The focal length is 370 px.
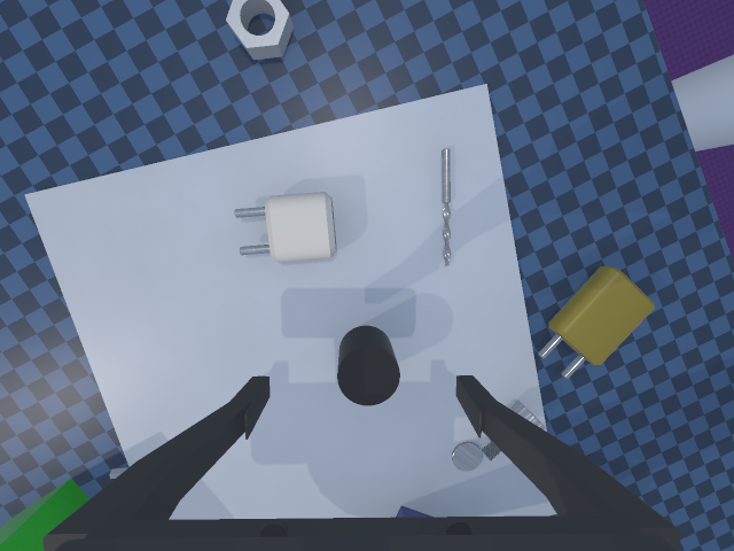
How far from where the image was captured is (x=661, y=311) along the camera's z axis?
22.0cm

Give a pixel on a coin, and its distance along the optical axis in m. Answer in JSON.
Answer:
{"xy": [467, 456], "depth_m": 0.224}

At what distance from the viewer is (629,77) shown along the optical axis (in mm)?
198

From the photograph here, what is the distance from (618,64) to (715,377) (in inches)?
7.66

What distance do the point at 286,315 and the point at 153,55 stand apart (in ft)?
0.483

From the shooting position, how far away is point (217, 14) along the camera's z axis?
184mm

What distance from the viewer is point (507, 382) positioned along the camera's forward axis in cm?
22.0

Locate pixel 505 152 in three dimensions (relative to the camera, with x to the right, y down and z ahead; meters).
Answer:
(0.075, -0.067, 0.201)

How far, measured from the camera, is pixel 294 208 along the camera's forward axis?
17.8 cm

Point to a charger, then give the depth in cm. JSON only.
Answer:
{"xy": [295, 226], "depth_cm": 17.9}

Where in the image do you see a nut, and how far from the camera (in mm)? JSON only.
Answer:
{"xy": [268, 41], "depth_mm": 174}

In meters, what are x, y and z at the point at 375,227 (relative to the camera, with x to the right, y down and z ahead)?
(0.005, -0.026, 0.202)

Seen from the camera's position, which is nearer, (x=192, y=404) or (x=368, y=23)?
(x=368, y=23)

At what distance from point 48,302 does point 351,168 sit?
180mm

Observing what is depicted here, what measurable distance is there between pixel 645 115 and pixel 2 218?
0.347m

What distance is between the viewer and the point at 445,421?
8.72 inches

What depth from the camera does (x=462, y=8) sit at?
18.9cm

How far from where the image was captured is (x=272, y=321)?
20.7 cm

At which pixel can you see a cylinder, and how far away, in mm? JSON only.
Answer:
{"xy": [367, 366], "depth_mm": 178}

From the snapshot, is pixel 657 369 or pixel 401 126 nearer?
pixel 401 126
